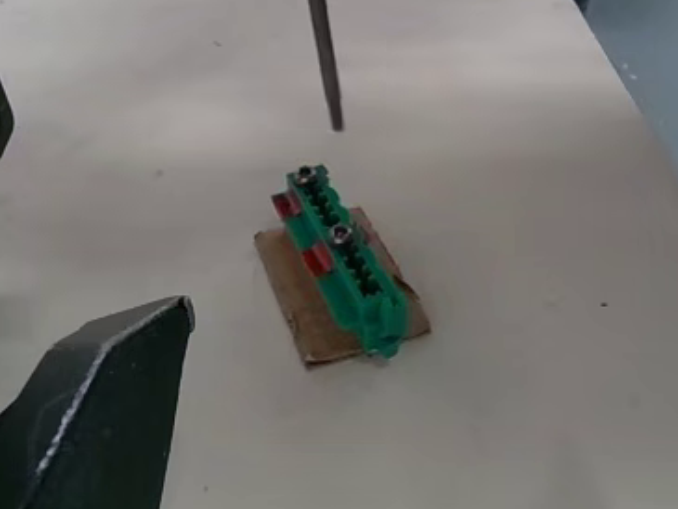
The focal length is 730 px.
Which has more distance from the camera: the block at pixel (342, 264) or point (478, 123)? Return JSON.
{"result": "point (478, 123)"}
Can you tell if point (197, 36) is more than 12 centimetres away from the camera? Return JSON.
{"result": true}
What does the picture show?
A green plastic block with metal screws sits on a piece of brown cardboard on a pale surface, with a thin dark rod above it and dark gripper parts at the left edge.
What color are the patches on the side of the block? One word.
Red
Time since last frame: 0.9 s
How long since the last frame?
It has been 0.9 s since the last frame.
